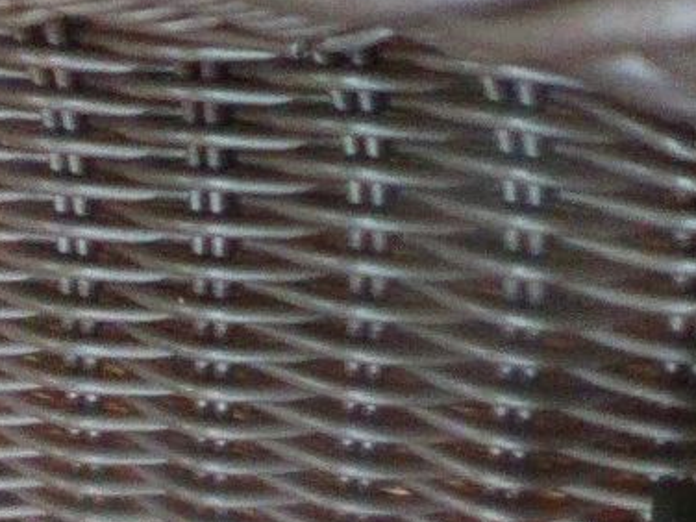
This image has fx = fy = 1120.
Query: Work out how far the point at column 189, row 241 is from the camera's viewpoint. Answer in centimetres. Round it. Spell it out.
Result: eighteen centimetres
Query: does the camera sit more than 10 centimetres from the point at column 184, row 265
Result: yes
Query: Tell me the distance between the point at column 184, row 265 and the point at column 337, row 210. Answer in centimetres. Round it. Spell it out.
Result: three centimetres
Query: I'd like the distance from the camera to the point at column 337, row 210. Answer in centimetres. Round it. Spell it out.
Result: seventeen centimetres
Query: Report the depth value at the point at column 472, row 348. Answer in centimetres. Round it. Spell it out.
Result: seventeen centimetres
